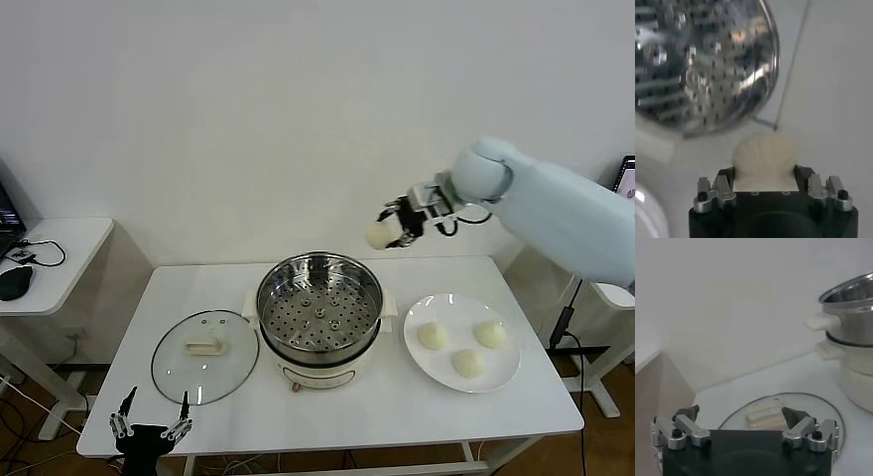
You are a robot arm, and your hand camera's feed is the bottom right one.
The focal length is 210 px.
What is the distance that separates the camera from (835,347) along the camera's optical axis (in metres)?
0.405

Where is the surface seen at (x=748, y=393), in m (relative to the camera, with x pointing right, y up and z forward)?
(-0.018, -0.110, 0.643)

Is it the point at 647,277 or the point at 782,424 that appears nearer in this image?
the point at 782,424

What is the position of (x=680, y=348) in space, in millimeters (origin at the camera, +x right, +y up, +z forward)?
(-270, 29, 751)

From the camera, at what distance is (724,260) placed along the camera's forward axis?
0.658 metres

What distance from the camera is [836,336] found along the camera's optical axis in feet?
1.307

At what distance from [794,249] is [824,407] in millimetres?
468

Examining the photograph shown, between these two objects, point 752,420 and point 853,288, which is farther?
point 853,288

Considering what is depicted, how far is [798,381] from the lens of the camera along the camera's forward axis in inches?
23.71

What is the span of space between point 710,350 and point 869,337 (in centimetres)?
53.3

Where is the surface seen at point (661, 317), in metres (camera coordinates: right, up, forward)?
(-0.321, 0.139, 0.713)

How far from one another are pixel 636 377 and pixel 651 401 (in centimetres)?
11.6

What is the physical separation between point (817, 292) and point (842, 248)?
13.7cm

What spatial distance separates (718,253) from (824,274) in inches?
13.19

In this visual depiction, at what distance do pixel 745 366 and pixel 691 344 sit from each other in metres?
0.210

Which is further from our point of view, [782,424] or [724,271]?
[724,271]

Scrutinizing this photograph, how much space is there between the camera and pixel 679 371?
779 mm

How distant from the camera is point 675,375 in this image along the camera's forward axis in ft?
2.570

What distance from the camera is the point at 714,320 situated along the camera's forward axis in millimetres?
719

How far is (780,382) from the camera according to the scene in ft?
2.096

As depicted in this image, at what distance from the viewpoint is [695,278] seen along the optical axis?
67.4 centimetres

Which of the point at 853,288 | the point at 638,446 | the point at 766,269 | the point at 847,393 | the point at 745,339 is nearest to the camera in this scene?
the point at 847,393

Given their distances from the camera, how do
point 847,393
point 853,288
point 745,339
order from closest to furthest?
point 847,393
point 853,288
point 745,339
